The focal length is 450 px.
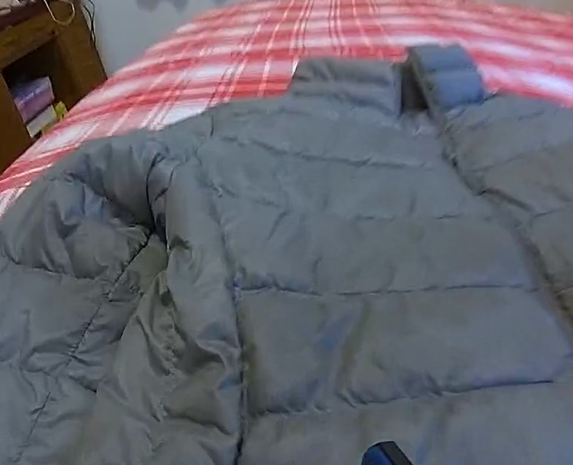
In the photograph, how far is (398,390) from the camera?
0.163 meters

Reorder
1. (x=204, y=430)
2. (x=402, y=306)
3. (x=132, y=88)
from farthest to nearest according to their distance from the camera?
(x=132, y=88), (x=402, y=306), (x=204, y=430)

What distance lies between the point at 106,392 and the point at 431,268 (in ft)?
0.548

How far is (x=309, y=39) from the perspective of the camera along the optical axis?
2.413 ft

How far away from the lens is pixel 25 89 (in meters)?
1.720

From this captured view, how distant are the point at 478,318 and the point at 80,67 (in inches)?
90.87

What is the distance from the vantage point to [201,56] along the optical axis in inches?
28.50

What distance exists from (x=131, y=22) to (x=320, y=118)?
222.1 cm

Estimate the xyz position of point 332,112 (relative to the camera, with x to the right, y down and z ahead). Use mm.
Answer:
(43, -105, 380)

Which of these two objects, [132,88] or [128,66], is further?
[128,66]

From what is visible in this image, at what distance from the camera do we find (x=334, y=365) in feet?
0.565

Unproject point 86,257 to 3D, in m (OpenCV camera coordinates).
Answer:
(-0.116, 0.012, 0.241)

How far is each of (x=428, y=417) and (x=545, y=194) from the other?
19.8 centimetres

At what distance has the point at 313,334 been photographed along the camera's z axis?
0.183 metres

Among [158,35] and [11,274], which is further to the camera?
[158,35]

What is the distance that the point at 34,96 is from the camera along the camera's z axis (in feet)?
5.692

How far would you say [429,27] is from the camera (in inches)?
30.79

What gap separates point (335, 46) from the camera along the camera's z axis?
2.228 feet

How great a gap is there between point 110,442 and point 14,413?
6.5 cm

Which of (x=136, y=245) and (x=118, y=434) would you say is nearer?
(x=118, y=434)

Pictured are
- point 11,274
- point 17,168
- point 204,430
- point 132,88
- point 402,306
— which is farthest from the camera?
point 132,88

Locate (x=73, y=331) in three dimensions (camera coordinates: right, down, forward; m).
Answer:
(-0.109, 0.050, 0.207)

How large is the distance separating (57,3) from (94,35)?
1.217 ft
